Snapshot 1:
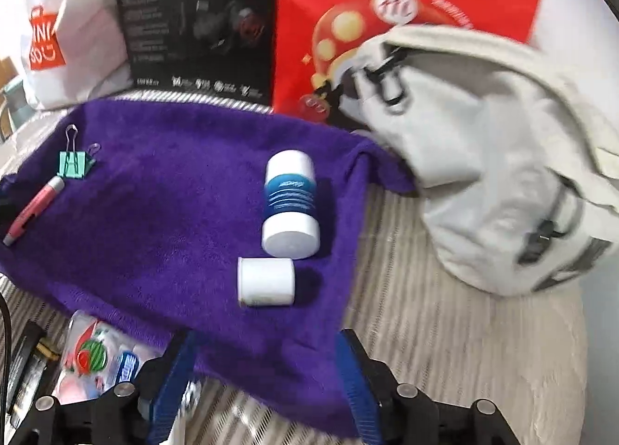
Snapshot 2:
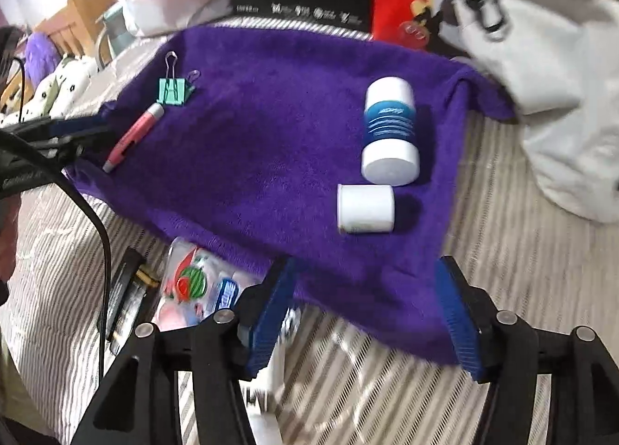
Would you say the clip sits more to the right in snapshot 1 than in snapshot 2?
no
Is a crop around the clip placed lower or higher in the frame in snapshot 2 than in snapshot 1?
higher
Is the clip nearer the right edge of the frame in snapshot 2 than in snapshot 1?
yes
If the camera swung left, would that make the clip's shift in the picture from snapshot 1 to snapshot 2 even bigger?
yes
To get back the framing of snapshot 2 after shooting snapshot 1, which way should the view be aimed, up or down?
down
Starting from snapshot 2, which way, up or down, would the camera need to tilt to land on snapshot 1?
up
